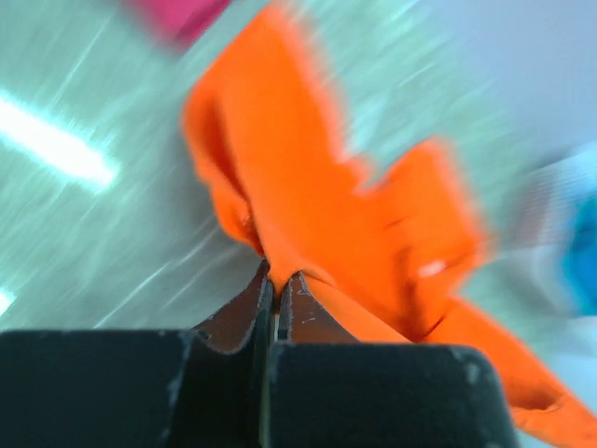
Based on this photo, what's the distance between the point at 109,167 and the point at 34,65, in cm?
~9.3 centimetres

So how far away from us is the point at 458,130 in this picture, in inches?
~22.0 inches

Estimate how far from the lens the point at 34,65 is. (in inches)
~11.2 inches

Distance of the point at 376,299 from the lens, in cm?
~44.4 centimetres

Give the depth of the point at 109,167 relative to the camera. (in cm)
~31.4 centimetres

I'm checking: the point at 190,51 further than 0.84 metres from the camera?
no

